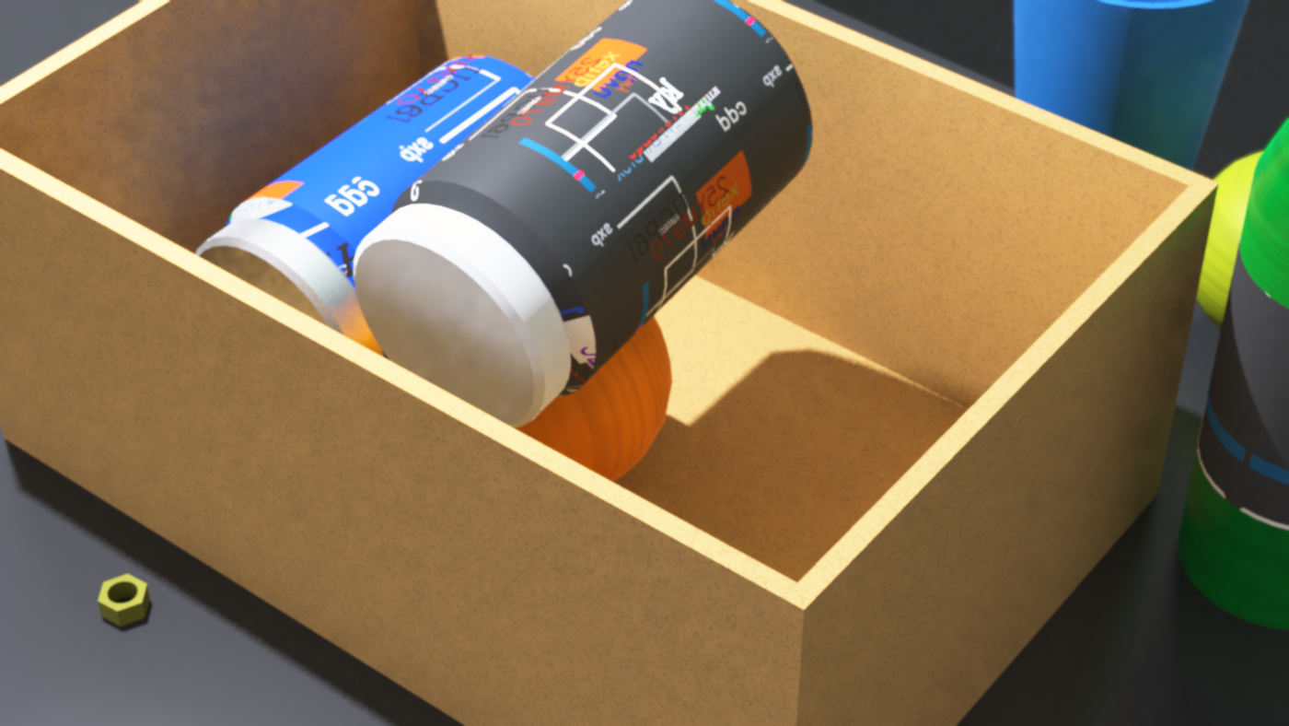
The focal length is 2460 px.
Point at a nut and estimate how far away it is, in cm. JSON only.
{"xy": [122, 591], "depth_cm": 72.3}
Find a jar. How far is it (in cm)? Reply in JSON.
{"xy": [585, 204], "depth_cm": 64.1}
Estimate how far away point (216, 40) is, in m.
0.770
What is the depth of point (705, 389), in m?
0.788
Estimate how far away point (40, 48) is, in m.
0.936
